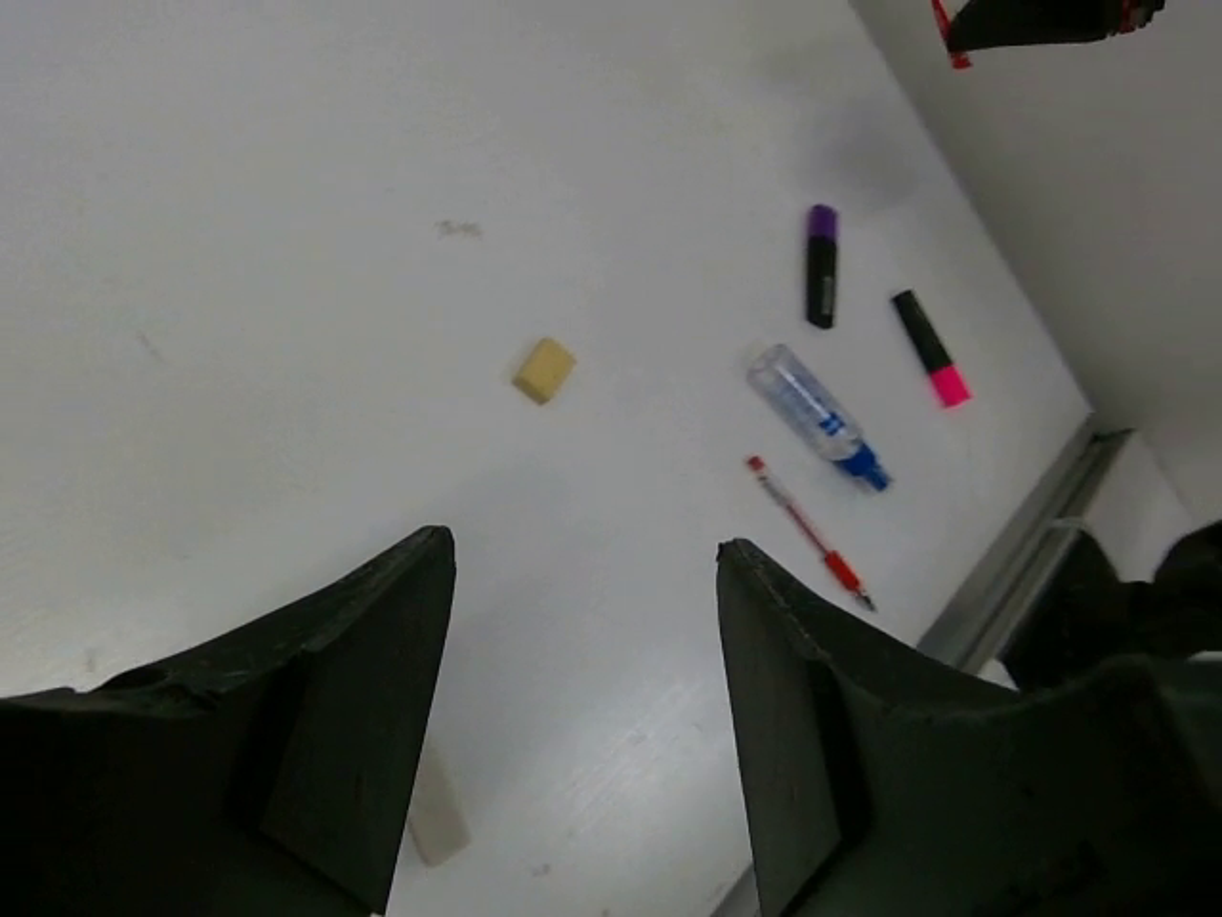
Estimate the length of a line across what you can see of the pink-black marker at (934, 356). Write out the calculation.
Physical size ~ 10.3 cm
Edges: (903, 293), (958, 404)
Size in pixels = sqrt((958 - 903)**2 + (404 - 293)**2) = 124 px
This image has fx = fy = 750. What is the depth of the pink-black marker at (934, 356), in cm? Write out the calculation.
Distance = focal length * physical size / size in pixels = 750 * 10.3 / 124 = 62.3 cm
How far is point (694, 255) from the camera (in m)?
0.522
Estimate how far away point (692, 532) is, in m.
0.451
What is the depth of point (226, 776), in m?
0.064
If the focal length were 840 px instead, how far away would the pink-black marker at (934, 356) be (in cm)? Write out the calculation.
Distance = focal length * physical size / size in pixels = 840 * 10.3 / 124 = 69.8 cm
